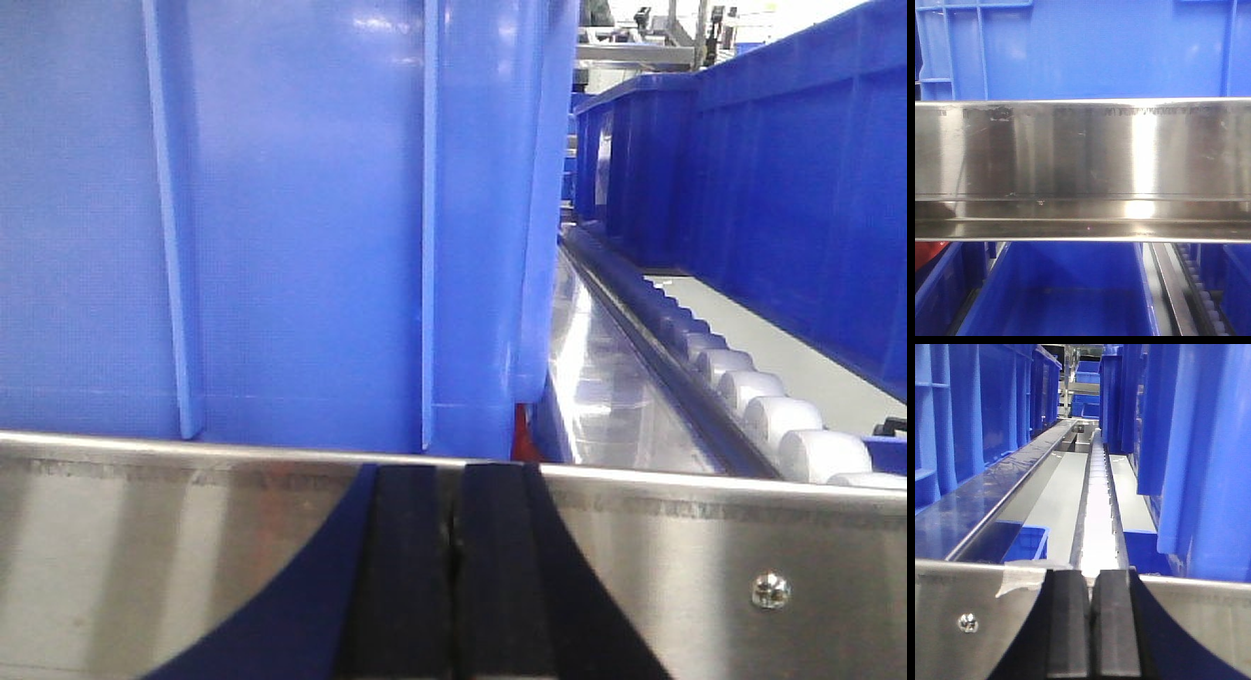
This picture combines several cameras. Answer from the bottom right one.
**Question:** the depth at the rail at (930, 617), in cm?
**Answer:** 14 cm

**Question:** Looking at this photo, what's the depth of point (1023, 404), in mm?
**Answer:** 522 mm

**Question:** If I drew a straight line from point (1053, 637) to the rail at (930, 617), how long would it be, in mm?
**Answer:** 76 mm

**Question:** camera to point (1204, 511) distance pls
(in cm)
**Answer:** 17 cm

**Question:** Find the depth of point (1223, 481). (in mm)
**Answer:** 162 mm

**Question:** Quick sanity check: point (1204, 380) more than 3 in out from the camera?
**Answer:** Yep

